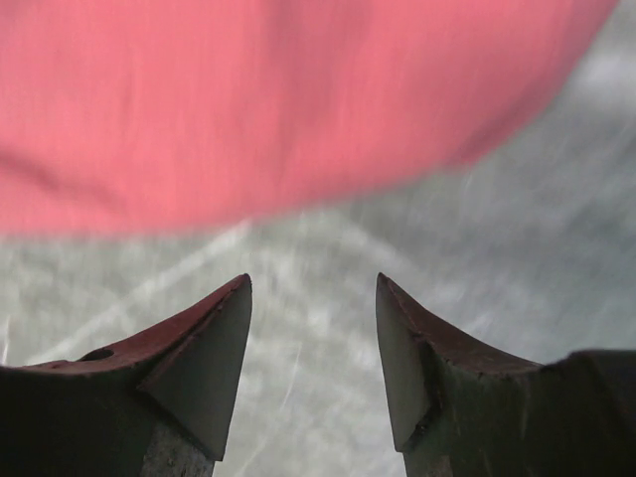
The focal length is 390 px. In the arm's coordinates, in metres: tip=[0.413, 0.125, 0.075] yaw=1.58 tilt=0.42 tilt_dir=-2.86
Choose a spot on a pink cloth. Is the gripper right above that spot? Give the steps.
Pink cloth: pixel (157, 114)
Spot straight below the gripper: (330, 221)
Gap right in the picture: about -0.083 m
Gap up in the picture: about 0.053 m
Picture right, in the arm's axes = (cos(yaw), sin(yaw)) = (cos(1.58), sin(1.58)) = (-0.009, 1.000)
Picture up, in the arm's axes = (-sin(yaw), cos(yaw)) = (-1.000, -0.009)
Move = gap right * picture right + gap up * picture up = -0.083 * (-0.009, 1.000) + 0.053 * (-1.000, -0.009) = (-0.052, -0.083) m
Target = tip + move = (0.413, 0.125) + (-0.052, -0.083) = (0.361, 0.042) m
Distance to move = sqrt((-0.052)^2 + (-0.083)^2) = 0.098 m
Lined up (within 0.02 m)? 0.098 >= 0.02, so no
